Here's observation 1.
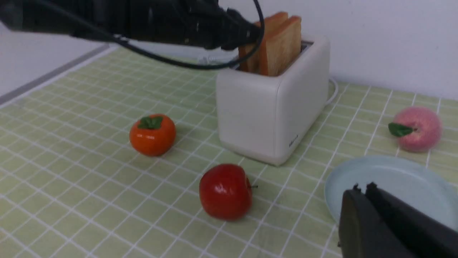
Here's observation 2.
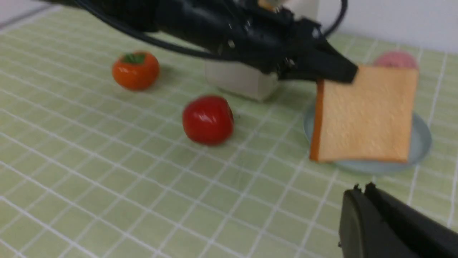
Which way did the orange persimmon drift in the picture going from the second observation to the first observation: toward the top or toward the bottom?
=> toward the bottom
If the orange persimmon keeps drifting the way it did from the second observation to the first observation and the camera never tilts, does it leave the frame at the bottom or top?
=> bottom
